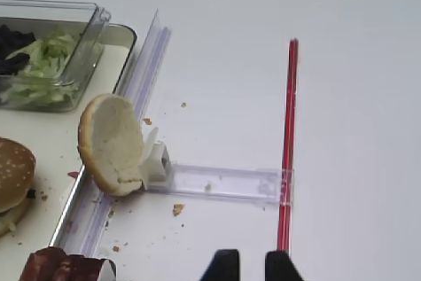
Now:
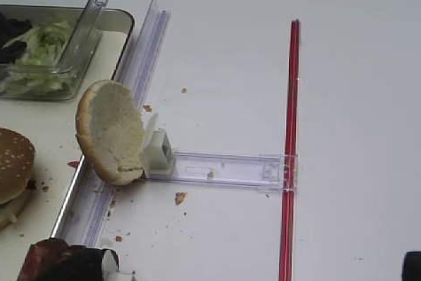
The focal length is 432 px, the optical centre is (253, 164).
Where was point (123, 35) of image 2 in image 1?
[125, 49]
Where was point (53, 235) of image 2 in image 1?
[52, 244]
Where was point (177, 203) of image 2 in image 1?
[175, 214]
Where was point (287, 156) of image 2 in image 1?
[284, 171]
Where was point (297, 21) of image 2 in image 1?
[295, 40]
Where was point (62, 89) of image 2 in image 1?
[63, 101]
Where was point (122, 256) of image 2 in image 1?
[120, 266]
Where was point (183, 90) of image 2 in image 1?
[183, 105]
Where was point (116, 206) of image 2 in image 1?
[114, 216]
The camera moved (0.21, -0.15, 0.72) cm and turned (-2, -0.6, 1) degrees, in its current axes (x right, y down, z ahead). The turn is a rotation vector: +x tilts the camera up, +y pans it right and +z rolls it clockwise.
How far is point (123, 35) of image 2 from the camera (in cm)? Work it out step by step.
In image 1: (125, 49)
Lens distortion: small
Corrected for the turn = (125, 49) rotated by (2, 0.6, -1) degrees = (127, 35)
Disparity in x = 127 - 123 = 4 px, too small to triangulate
Depth by eye ~ 52.0 cm
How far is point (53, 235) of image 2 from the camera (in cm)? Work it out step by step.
In image 1: (52, 244)
Lens distortion: small
Corrected for the turn = (52, 244) rotated by (2, 0.6, -1) degrees = (60, 232)
Disparity in x = 60 - 53 = 7 px, too small to triangulate
Depth by eye ~ 34.9 cm
